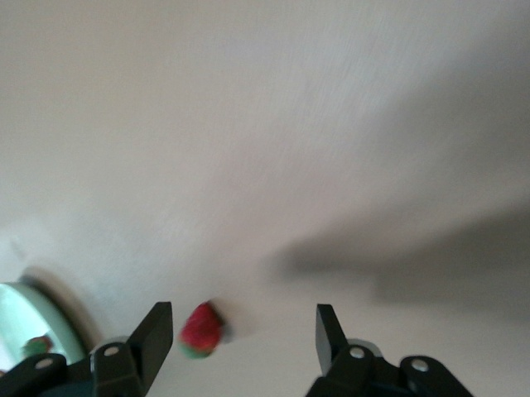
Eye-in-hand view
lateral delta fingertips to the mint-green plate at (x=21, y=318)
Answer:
left by 295 millimeters
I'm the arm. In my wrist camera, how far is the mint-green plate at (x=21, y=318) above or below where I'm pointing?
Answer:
down by 116 millimeters
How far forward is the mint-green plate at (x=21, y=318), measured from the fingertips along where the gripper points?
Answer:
226 millimeters
